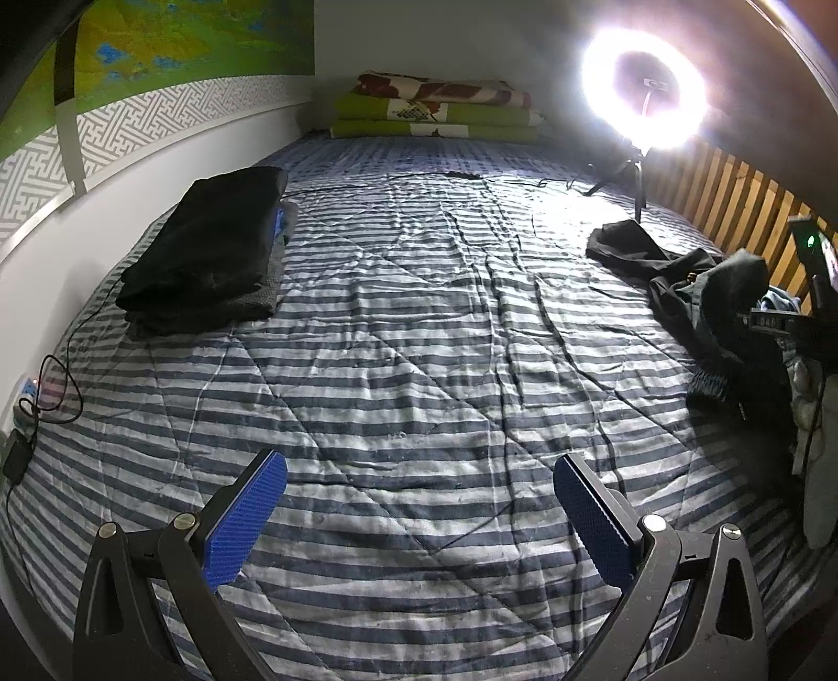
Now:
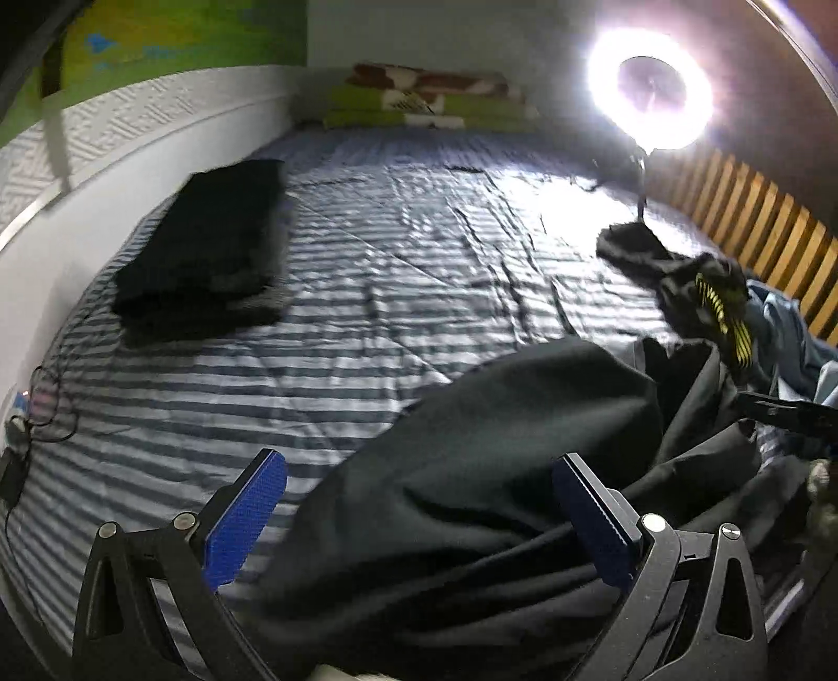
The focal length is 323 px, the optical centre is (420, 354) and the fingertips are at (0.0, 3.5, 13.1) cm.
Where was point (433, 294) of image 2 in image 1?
[415, 291]
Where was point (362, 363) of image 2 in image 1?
[341, 354]
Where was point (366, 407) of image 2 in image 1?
[339, 395]
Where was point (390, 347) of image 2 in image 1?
[368, 340]
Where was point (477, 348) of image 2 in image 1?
[451, 341]
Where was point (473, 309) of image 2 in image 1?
[452, 305]
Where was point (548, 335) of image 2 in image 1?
[525, 330]
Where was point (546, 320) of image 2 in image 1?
[525, 316]
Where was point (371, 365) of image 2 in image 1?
[349, 356]
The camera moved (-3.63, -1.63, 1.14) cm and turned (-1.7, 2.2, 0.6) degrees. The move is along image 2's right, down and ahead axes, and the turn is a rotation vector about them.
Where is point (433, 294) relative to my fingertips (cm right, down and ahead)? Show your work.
In image 1: (415, 291)
Lens distortion: small
With the camera's turn undone = (415, 291) rotated by (1.7, -2.2, -0.6) degrees = (402, 281)
Disparity in x = 402 - 433 = -31 px
Pixels from centre = 402 - 420 = -18 px
Depth = (focal length × move right - pixels from centre × move ahead) / disparity = (323 × (-3.63) - (-18) × 1.14) / (-31) = (-1172.49 - (-20.52)) / (-31) = -1151.97 / (-31) = 37.2 cm
Right of the camera ≈ 1.6 cm
Down from the camera ≈ -7.0 cm
Offset = (right, down, depth) - fingertips = (1.6, -7.0, 37.2) - (0.0, 3.5, 13.1) = (1.6, -10.5, 24.1) cm
Between the fingers? no
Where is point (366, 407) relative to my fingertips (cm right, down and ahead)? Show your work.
In image 1: (339, 395)
Lens distortion: small
With the camera's turn undone = (339, 395) rotated by (1.7, -2.2, -0.6) degrees = (326, 387)
Disparity in x = 326 - 366 = -40 px
Pixels from centre = 326 - 420 = -94 px
Depth = (focal length × move right - pixels from centre × move ahead) / disparity = (323 × (-3.63) - (-94) × 1.14) / (-40) = (-1172.49 - (-107.16)) / (-40) = -1065.33 / (-40) = 26.6 cm
Right of the camera ≈ -4.5 cm
Down from the camera ≈ 4.5 cm
Offset = (right, down, depth) - fingertips = (-4.5, 4.5, 26.6) - (0.0, 3.5, 13.1) = (-4.5, 1.0, 13.5) cm
Between the fingers? no
